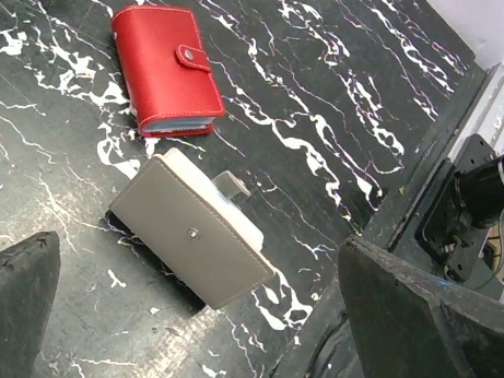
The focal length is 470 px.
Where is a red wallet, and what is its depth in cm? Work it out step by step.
Position in the image: (176, 98)
Endpoints: (125, 82), (207, 58)
Size in pixels = √((207 − 125)² + (82 − 58)²) = 85 px
True size ≈ 7.1 cm
Depth = focal length × true size / size in pixels = 470 × 7.1 / 85 = 39.3 cm
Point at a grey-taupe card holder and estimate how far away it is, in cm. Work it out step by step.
Position in the image: (173, 205)
Endpoints: (144, 164), (262, 282)
Size in pixels = √((262 − 144)² + (282 − 164)²) = 167 px
True size ≈ 10.4 cm
Depth = focal length × true size / size in pixels = 470 × 10.4 / 167 = 29.3 cm
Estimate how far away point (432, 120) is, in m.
0.560
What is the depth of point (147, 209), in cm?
30.8
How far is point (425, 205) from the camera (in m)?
0.499
